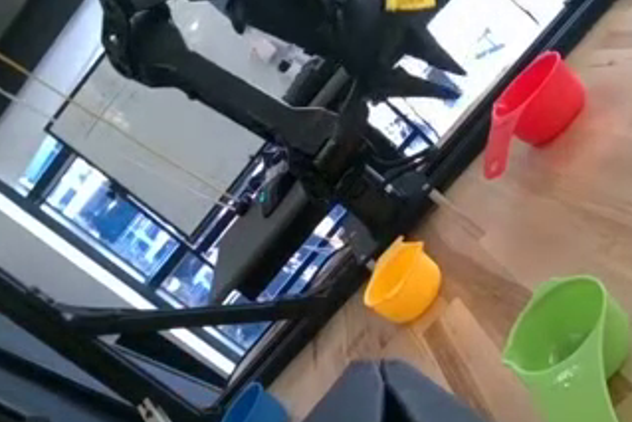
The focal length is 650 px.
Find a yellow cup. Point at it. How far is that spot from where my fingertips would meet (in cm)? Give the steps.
Where the fingertips would meet: at (388, 386), depth ~ 10.9 cm
Yellow cup: at (401, 292), depth ~ 57.9 cm
Forward = object depth - fingertip depth = 57.9 - 10.9 = 47.0 cm
Right of the fingertips ~ 5.7 cm
Down from the fingertips ~ -0.4 cm
Total distance = sqrt(forward**2 + right**2 + down**2) = sqrt(47.0**2 + 5.7**2 + (-0.4)**2) = 47.3 cm
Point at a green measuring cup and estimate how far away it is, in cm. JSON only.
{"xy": [573, 399], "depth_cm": 31.1}
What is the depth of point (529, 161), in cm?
60.8
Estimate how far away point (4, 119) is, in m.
3.257
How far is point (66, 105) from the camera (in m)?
2.877
